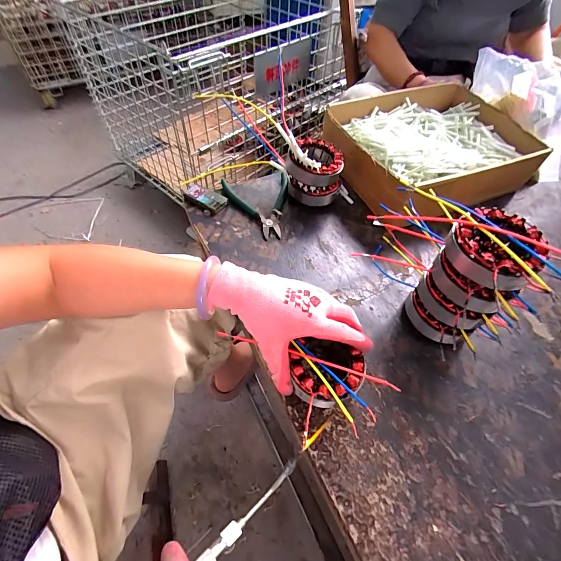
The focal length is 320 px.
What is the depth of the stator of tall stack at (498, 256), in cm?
32.2
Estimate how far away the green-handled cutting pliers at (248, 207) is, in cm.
53.7
